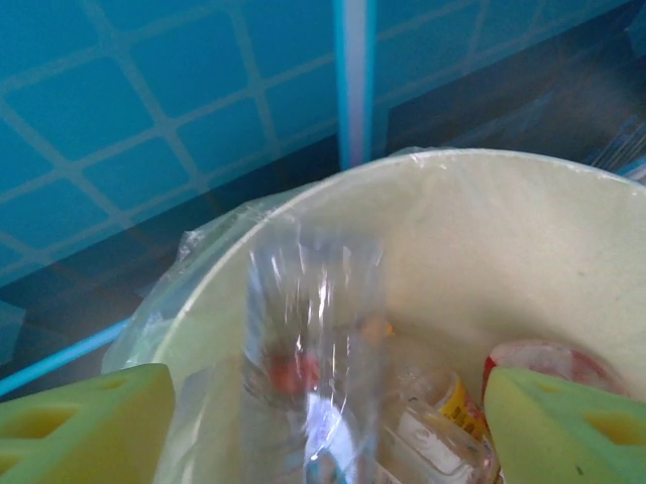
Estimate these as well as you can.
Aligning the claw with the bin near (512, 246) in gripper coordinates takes 10.1 centimeters right and 2.7 centimeters down.
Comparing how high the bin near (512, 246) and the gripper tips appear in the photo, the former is higher.
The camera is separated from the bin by 21.5 centimeters.
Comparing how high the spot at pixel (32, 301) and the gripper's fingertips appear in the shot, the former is higher.
